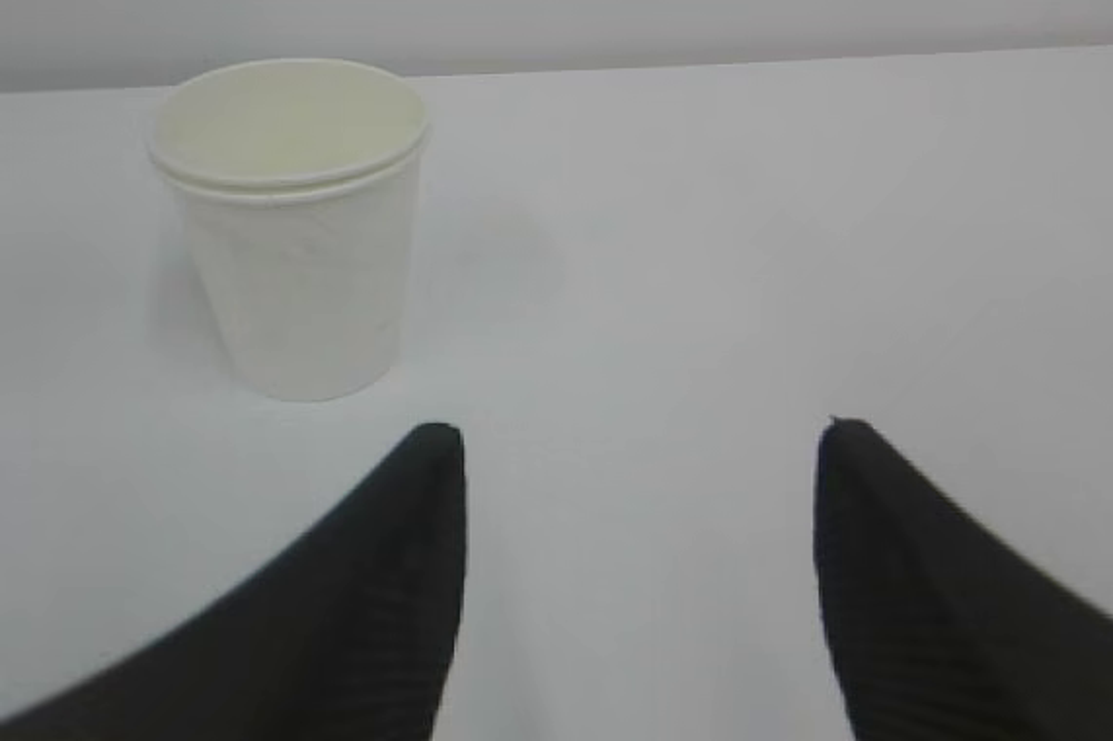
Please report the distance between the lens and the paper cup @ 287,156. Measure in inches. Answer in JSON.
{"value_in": 11.6}

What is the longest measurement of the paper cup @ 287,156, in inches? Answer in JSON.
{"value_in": 4.0}

